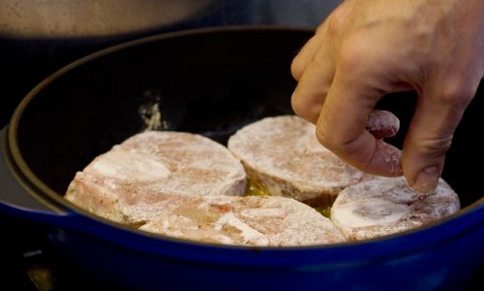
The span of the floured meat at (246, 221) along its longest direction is one hundred five millimetres.
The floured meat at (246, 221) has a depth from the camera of five hundred two millimetres.
